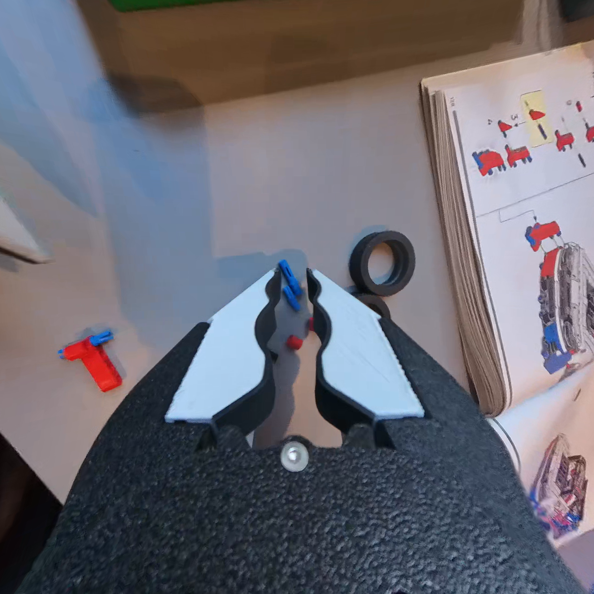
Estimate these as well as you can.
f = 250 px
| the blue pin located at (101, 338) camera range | 13 centimeters |
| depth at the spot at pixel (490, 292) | 18 centimeters |
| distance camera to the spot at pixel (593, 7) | 17 centimeters |
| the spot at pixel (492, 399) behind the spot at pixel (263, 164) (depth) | 6 centimeters |
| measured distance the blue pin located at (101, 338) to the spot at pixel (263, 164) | 13 centimeters |
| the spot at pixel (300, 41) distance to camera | 14 centimeters |
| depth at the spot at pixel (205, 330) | 9 centimeters |
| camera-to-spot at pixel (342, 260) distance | 17 centimeters |
